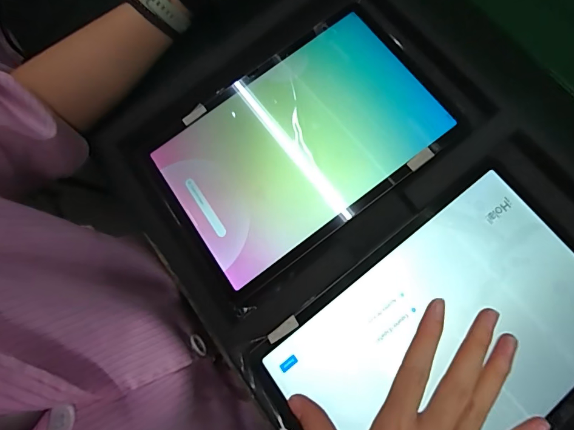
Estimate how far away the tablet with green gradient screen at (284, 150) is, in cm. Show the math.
Opposite edges: (190, 222), (412, 72)
Real span ~ 24.2 cm
Apparent span = sqrt((412 - 190)**2 + (222 - 72)**2) = 268 px
Focal length ~ 370 px
Distance = focal length * real span / apparent span = 370 * 24.2 / 268 = 33.4 cm
